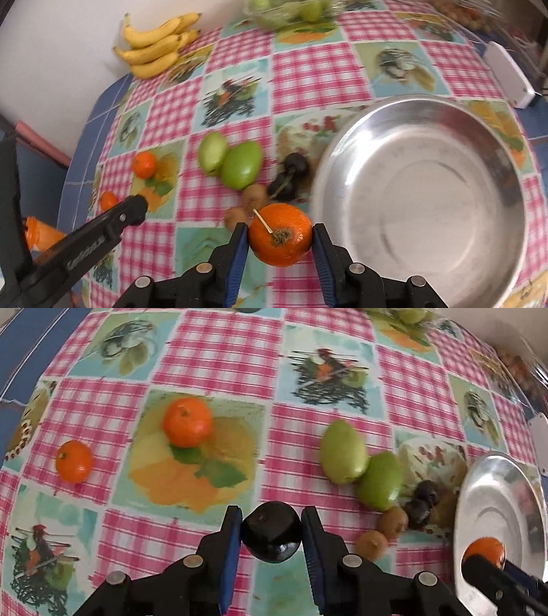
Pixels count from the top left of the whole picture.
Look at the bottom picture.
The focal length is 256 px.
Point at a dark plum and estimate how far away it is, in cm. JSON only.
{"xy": [270, 542], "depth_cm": 10.8}
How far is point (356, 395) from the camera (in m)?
0.26
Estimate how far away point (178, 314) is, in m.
0.28
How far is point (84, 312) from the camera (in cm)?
27.5
